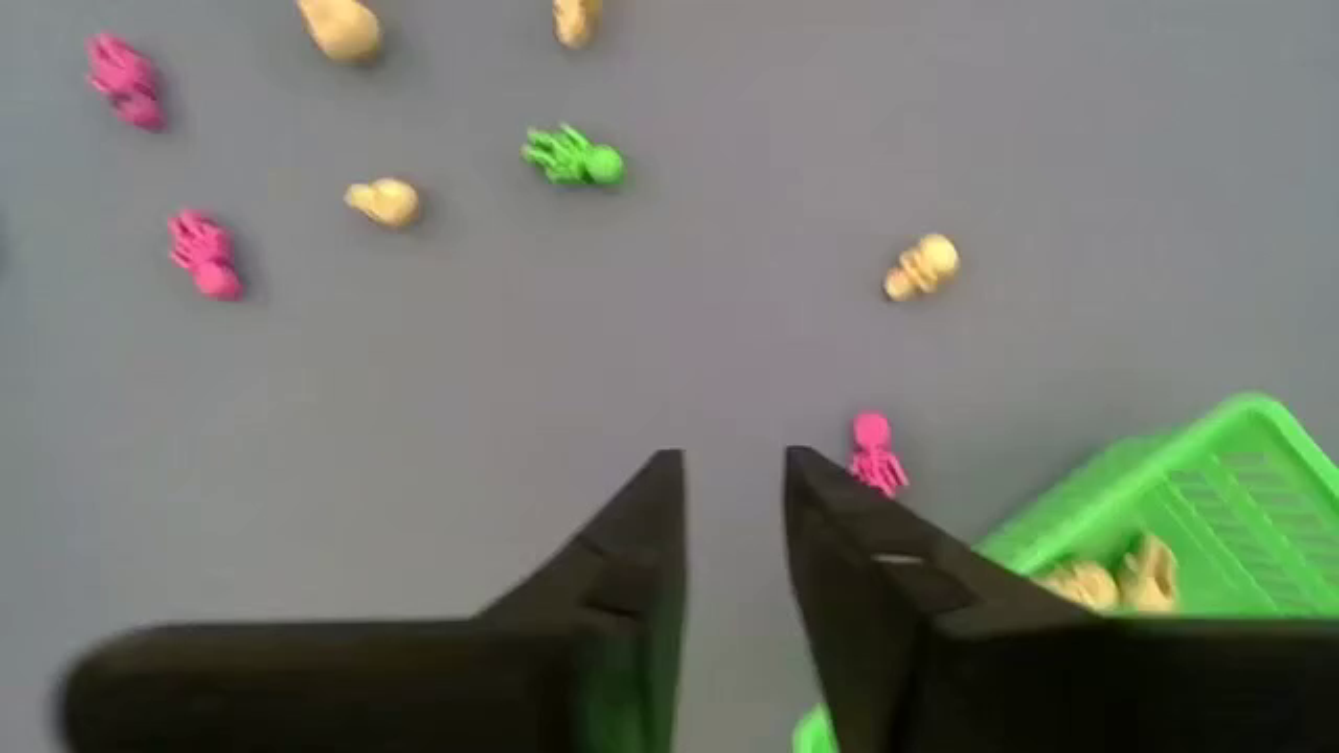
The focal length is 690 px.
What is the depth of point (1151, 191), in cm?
22.5
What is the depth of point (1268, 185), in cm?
22.2
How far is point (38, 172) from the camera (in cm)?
26.5
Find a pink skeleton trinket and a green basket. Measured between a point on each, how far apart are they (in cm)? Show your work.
Pink skeleton trinket: at (201, 243), depth: about 24.7 cm
Green basket: at (1224, 484), depth: about 19.3 cm
Gap across the image: about 33.7 cm
Depth gap = 24.7 - 19.3 = 5.4 cm
Distance = sqrt(gap across the image^2 + depth gap^2) = sqrt(33.7^2 + 5.4^2) = 34.1 cm
